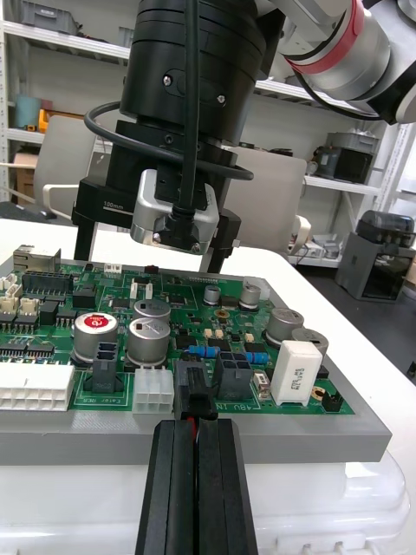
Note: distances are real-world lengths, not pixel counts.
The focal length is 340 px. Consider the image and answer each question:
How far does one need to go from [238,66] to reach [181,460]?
0.215 meters

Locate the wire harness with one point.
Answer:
(196, 414)

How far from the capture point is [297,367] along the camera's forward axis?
0.127 meters

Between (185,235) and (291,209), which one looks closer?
(185,235)

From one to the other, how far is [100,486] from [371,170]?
9.783ft

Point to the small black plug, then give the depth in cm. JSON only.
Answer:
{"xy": [194, 391], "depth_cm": 11.5}

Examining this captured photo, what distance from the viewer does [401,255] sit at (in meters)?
2.427

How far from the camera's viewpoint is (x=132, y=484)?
4.98 inches

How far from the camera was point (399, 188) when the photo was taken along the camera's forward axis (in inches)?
104.58

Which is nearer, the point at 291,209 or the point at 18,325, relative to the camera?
the point at 18,325

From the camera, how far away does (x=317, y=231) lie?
9.994 ft

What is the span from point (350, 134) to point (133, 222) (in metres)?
2.748

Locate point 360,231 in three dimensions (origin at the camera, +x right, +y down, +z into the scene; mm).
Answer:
(1156, -335, 2512)

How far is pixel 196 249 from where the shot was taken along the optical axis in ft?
0.528

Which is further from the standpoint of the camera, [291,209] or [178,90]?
[291,209]

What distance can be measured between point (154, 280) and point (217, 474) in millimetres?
160

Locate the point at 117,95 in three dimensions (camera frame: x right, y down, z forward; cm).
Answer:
(-63.5, -130.8, 244.4)

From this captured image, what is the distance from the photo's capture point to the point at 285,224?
1.808 metres

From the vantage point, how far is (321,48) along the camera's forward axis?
0.261 meters
